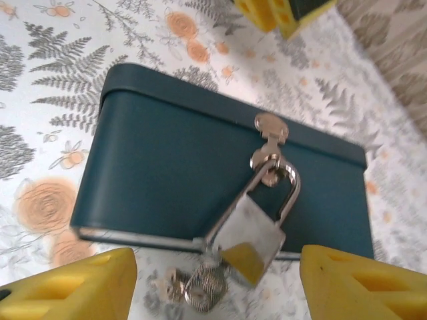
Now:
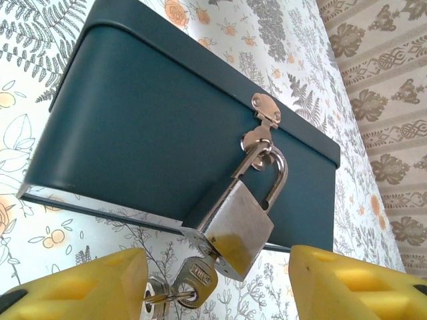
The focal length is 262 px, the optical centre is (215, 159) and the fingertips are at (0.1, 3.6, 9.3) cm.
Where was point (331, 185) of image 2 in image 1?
[359, 187]
